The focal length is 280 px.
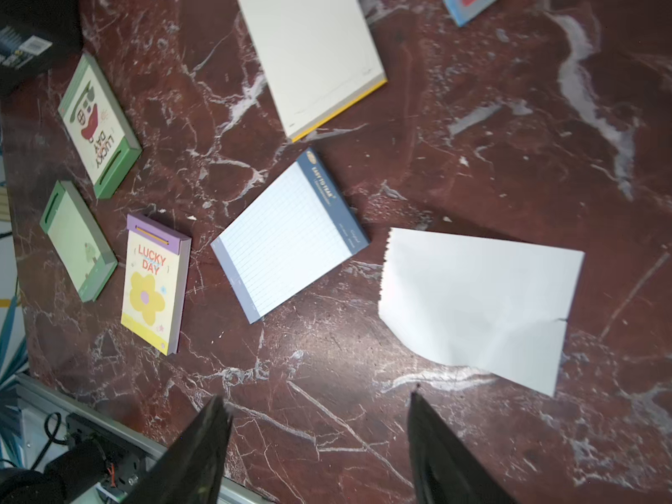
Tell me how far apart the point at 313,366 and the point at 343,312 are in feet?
0.207

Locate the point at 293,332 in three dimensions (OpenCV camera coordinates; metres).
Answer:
(-0.044, 0.075, 0.283)

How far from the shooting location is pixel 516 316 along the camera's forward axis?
0.208 meters

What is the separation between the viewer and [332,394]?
0.901 feet

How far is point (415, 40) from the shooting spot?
213 mm

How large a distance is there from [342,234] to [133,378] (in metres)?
0.384

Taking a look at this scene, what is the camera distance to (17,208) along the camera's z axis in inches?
18.26

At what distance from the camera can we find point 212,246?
0.292 metres

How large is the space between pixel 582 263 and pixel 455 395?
0.410 ft

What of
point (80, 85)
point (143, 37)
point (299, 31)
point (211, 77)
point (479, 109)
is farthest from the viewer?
point (80, 85)

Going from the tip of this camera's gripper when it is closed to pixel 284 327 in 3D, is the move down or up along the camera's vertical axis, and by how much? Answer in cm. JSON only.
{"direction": "down", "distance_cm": 2.3}

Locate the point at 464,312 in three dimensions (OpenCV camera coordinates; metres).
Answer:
(0.091, 0.040, 0.211)

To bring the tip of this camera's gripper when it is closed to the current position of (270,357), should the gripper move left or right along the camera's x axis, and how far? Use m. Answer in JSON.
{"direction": "left", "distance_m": 0.063}

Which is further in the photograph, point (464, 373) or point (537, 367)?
point (464, 373)

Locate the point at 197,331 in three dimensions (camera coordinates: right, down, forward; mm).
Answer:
(-169, 89, 332)

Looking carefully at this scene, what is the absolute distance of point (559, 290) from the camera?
202 millimetres

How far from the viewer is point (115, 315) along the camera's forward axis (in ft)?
1.282

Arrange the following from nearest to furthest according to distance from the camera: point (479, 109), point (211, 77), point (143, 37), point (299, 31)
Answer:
1. point (479, 109)
2. point (299, 31)
3. point (211, 77)
4. point (143, 37)

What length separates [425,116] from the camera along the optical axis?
0.217 m

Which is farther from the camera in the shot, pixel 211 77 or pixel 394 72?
pixel 211 77

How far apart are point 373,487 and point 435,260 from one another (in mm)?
212

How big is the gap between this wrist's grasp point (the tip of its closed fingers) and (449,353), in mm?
154

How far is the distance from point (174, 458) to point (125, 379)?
451 mm

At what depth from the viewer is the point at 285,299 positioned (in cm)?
26.6

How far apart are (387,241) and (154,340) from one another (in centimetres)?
31.0

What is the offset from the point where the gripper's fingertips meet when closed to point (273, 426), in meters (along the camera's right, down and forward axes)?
(-0.062, 0.128, 0.211)
